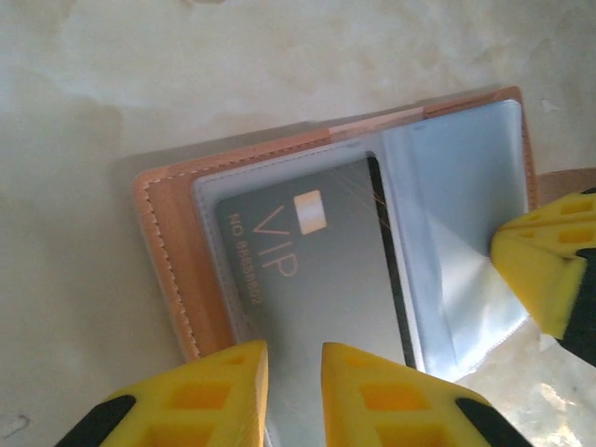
Query: How far is the spot at pixel <275, 333> from me, looking through this camera?
Result: 0.103 m
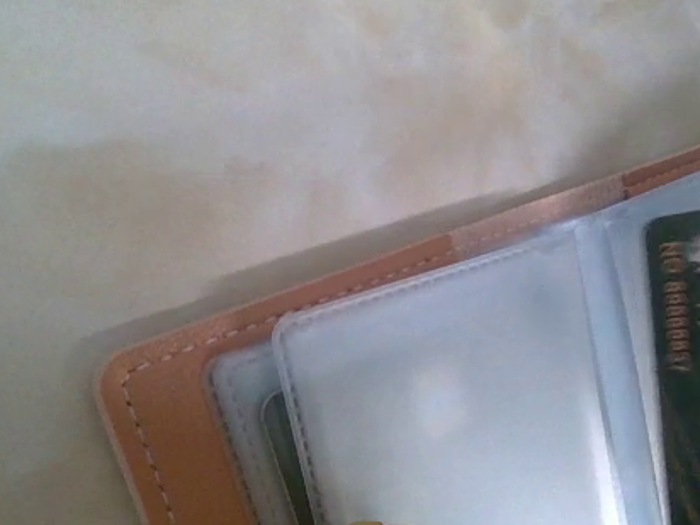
Query: How far is the spot at pixel <556, 298> from me, looking through this camera?
Result: 0.112 m
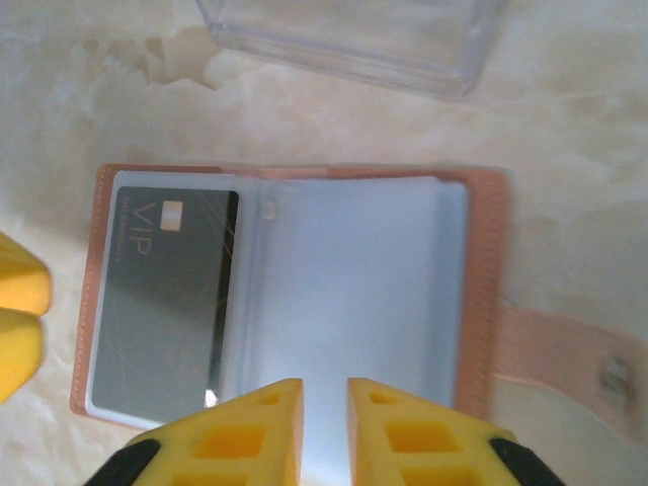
Query: How far is the spot at pixel <157, 254> from me, looking through this camera?
Result: 0.152 m
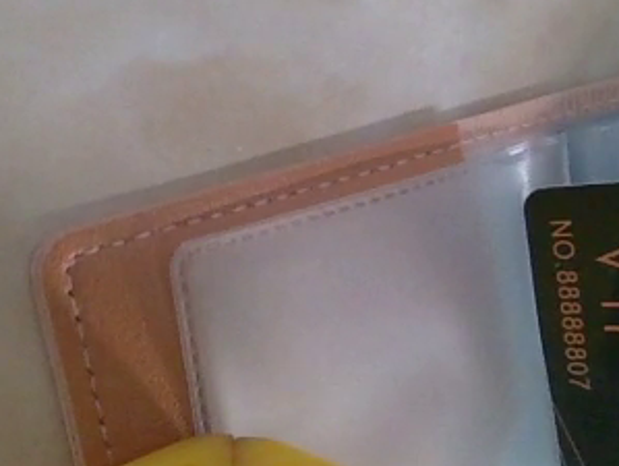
Query: How far is the spot at pixel <114, 129> from me, looking through this camera?
Result: 0.087 m
